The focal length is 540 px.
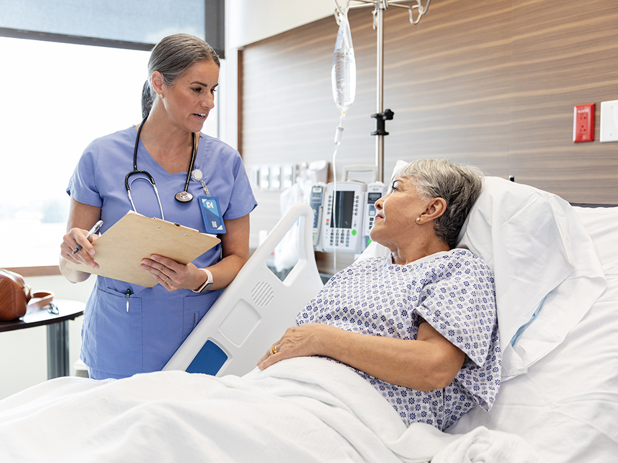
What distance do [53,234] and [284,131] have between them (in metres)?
1.53

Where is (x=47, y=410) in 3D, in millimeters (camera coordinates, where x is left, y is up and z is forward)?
(495, -339, 1020)

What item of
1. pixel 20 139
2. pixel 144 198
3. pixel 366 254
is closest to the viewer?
pixel 144 198

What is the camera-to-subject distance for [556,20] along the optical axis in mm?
1901

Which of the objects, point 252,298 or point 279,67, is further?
point 279,67

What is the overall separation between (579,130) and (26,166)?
2848 mm

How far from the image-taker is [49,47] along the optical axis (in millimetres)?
3140

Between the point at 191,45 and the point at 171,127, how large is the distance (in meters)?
0.22

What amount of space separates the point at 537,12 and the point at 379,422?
1620 millimetres

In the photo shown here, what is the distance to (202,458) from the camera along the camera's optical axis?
2.97 ft

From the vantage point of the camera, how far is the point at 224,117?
3708 mm

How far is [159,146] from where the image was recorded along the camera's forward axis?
152 centimetres

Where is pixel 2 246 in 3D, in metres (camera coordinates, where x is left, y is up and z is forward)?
(1.78, -0.09, 3.13)

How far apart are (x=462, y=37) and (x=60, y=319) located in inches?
76.7

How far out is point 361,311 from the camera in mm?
1333

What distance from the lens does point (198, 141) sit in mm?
1567

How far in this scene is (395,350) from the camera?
117 centimetres

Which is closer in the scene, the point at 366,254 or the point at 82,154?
the point at 82,154

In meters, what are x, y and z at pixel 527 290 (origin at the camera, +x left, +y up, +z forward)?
(-0.53, -0.14, 1.32)

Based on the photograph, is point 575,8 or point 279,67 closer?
point 575,8

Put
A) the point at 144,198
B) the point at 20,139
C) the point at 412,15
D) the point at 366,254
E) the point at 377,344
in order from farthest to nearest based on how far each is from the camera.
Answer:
the point at 20,139 > the point at 412,15 > the point at 366,254 > the point at 144,198 > the point at 377,344

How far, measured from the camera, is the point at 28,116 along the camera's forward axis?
10.2 feet

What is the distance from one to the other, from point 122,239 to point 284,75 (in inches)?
90.8
